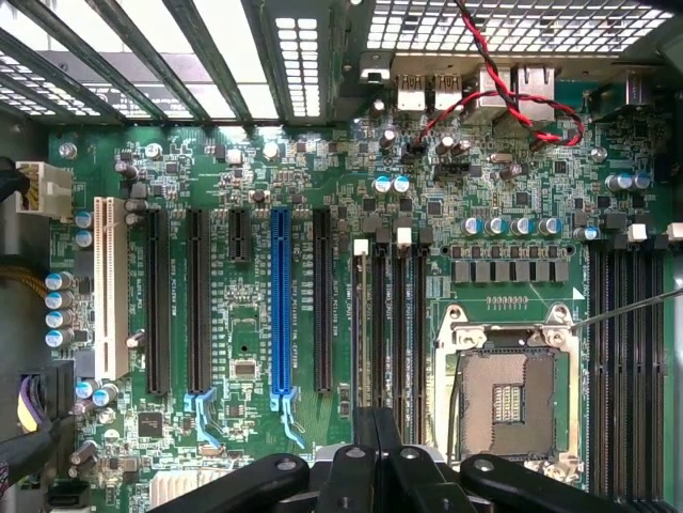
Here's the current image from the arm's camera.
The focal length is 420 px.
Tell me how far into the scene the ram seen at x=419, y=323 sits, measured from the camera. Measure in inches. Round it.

8

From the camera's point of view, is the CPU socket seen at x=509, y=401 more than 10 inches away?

No.

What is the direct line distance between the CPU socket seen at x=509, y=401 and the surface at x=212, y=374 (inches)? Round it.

6

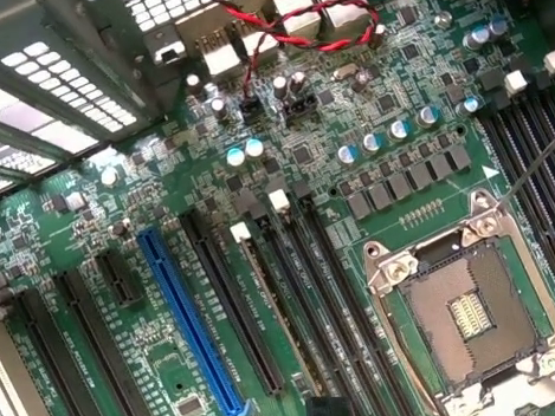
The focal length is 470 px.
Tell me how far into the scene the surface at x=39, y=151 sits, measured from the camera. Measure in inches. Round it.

8

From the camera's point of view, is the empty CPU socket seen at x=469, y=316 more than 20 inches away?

No.

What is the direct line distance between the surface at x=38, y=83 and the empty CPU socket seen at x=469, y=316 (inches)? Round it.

8

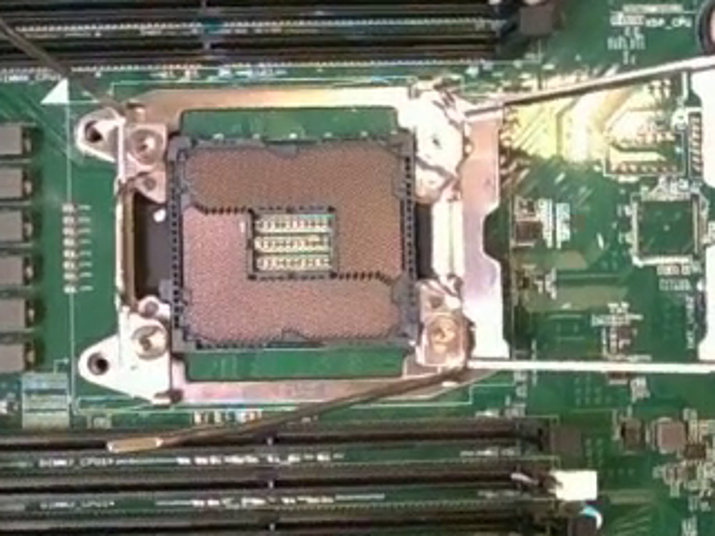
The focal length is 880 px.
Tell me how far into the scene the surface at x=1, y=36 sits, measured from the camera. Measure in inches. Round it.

8

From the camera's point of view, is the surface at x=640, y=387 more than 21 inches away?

No.

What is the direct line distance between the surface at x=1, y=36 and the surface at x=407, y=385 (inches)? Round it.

5

